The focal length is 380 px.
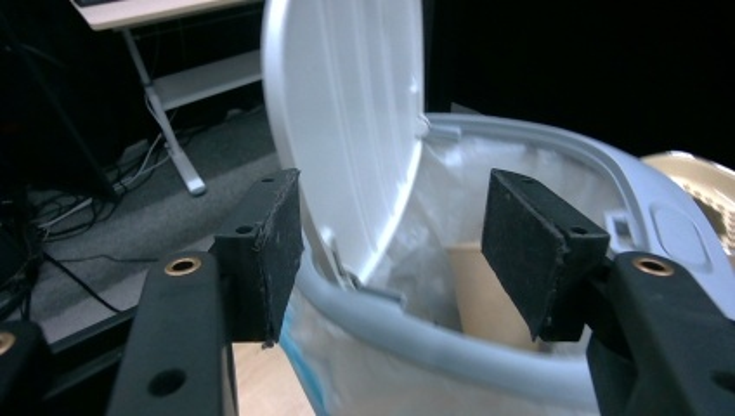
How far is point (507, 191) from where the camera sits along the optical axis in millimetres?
100

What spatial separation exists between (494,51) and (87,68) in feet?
5.667

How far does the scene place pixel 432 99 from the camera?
162.3 centimetres

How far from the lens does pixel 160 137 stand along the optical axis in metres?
1.949

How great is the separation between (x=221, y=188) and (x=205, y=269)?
175.1cm

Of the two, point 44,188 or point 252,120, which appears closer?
point 44,188

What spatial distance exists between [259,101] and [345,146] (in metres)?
2.323

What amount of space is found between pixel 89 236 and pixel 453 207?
167.9 centimetres

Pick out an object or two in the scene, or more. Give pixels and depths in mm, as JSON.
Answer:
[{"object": "lid", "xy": [347, 130], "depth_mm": 176}]

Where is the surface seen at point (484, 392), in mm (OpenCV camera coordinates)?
(45, 70, 140)

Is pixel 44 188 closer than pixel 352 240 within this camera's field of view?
No

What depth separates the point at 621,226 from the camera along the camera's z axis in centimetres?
19.1

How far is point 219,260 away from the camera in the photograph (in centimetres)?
7.7

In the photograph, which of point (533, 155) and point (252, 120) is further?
point (252, 120)

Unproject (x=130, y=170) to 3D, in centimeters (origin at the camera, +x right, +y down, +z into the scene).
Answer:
(-114.3, -17.7, 181.4)

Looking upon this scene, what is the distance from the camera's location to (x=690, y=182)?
422mm

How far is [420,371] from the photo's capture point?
0.148m

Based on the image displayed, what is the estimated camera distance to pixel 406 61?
232 mm
